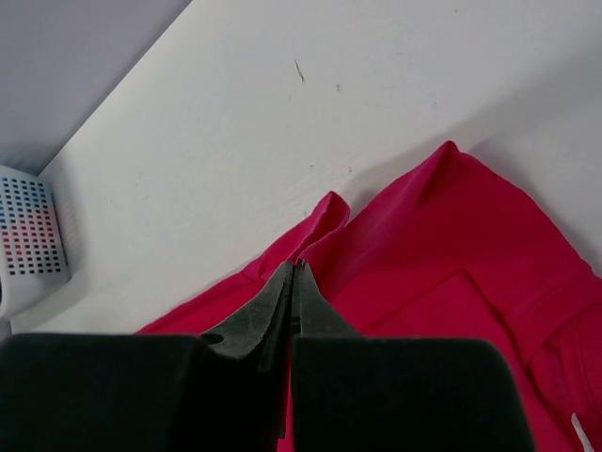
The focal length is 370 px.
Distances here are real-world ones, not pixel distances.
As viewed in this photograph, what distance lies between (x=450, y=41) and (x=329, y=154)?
5.12 inches

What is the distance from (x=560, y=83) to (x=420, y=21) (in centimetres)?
11.3

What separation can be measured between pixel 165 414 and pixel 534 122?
286 millimetres

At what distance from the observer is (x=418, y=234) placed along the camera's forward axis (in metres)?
0.284

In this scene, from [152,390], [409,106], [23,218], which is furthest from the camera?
[23,218]

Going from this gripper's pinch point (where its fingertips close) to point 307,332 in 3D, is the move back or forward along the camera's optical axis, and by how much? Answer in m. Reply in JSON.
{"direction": "back", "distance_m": 0.070}

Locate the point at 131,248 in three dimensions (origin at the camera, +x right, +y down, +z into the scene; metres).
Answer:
(-0.252, 0.034, 0.523)

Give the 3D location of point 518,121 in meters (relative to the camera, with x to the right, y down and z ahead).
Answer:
(0.145, -0.071, 0.253)

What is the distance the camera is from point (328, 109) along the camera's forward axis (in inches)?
13.24

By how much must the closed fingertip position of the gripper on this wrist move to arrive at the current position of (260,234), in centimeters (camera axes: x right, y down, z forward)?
(-4.5, -0.7, 23.8)

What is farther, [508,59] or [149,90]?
[149,90]

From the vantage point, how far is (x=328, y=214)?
325 mm

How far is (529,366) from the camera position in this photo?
248 mm

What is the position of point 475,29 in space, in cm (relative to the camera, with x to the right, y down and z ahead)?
(12.1, -14.1, 26.6)

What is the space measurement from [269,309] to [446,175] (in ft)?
0.710

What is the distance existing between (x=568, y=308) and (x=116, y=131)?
56.9 centimetres

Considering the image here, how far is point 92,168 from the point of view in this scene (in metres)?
0.574

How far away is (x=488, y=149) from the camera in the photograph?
0.264m

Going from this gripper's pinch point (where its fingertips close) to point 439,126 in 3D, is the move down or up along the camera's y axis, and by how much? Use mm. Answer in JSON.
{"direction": "up", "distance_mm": 93}

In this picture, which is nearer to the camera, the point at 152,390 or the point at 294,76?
the point at 152,390

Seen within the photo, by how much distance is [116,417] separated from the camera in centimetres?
3.0

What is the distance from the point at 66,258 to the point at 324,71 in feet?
1.826

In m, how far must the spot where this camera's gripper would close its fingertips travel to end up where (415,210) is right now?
0.164

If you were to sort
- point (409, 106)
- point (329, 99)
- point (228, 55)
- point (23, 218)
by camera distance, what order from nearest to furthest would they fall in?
point (409, 106), point (329, 99), point (228, 55), point (23, 218)

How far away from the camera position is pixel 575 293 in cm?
22.9

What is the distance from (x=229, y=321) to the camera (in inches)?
3.43

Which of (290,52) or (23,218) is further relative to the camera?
(23,218)
